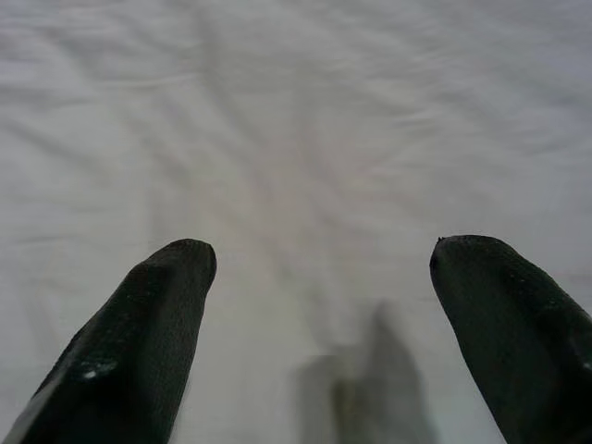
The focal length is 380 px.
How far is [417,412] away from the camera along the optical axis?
0.513 feet

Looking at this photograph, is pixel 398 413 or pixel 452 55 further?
pixel 452 55

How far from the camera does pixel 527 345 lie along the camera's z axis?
0.06 meters

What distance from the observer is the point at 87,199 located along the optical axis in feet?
0.69

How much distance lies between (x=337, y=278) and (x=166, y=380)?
12.8 cm

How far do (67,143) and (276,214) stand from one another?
14.0cm

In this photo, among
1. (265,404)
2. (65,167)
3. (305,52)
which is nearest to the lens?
(265,404)

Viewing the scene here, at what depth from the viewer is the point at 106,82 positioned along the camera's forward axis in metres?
0.26

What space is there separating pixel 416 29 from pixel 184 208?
0.878ft

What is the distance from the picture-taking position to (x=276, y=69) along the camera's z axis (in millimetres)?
288

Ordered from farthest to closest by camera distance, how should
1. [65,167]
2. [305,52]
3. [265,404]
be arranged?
[305,52] → [65,167] → [265,404]

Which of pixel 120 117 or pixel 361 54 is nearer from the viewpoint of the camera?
pixel 120 117

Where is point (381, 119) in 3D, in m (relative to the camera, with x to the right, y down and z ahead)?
(0.060, -0.071, 0.263)

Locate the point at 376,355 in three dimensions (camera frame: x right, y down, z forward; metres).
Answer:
(0.036, 0.062, 0.169)

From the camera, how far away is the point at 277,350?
16.8cm

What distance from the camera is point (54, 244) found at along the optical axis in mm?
192

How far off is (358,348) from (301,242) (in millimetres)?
62

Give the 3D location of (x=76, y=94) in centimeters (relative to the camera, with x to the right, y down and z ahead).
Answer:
(-15.3, -8.7, 25.5)

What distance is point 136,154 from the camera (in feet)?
0.75

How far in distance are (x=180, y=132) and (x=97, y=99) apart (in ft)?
0.22

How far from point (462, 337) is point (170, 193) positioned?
0.578 feet

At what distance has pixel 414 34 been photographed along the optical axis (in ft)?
1.07

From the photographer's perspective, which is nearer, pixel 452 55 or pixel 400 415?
pixel 400 415
